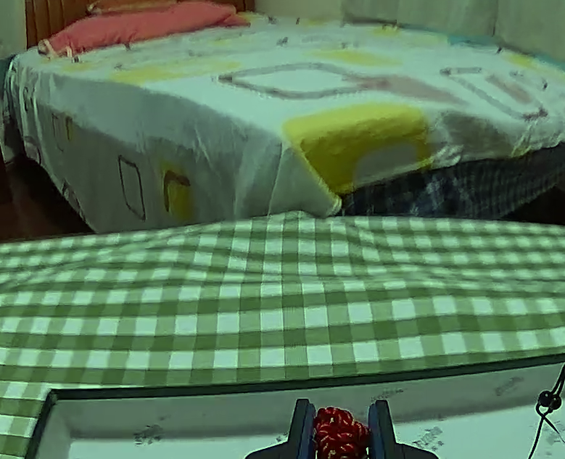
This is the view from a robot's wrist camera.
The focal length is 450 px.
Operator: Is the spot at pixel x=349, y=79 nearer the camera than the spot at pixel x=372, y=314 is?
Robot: nope
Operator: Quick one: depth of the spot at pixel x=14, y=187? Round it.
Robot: 187 cm
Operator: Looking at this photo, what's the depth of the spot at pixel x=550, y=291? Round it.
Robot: 30 cm
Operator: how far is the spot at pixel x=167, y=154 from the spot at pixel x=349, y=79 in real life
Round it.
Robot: 31 cm
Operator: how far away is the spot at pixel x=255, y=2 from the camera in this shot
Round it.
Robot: 258 cm
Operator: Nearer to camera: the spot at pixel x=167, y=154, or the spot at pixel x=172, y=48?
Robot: the spot at pixel x=167, y=154
